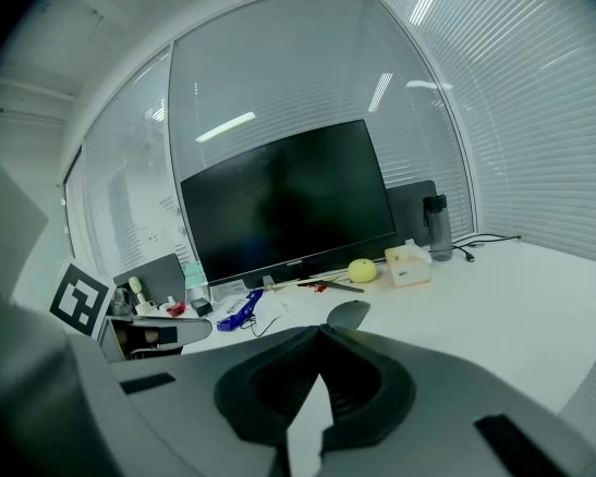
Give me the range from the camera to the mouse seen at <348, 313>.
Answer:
Somewhere near 0.328 meters.
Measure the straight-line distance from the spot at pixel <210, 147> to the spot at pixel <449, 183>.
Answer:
Estimated: 1.013 meters.
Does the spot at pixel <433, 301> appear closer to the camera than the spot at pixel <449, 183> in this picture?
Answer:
Yes.
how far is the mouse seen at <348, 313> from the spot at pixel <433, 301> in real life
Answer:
About 0.183 meters apart.
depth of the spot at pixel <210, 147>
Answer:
I'd say 0.631 meters.
